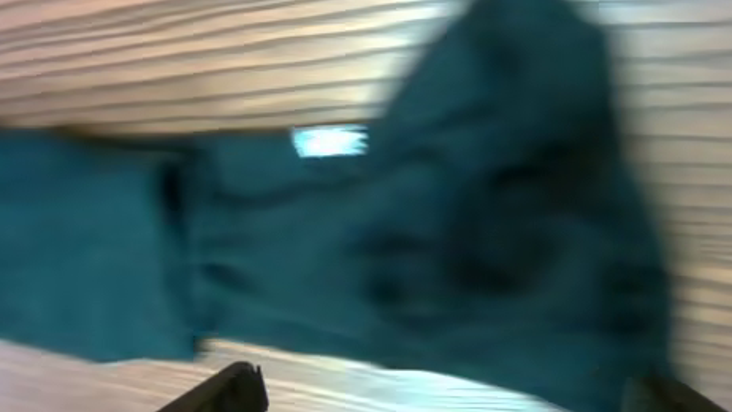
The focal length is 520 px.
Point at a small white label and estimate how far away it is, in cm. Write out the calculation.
Location: (328, 140)
Edge pixels: (294, 143), (367, 138)
Apparent size = √((367 − 294)² + (143 − 138)²) = 73 px
True size ≈ 3.3 cm
Distance from the camera = focal length × true size / apparent size = 520 × 3.3 / 73 = 23.5 cm
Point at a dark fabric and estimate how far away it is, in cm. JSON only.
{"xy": [449, 254], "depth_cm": 21.7}
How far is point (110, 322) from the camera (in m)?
0.243
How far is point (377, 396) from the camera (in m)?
0.250
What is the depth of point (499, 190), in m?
0.209
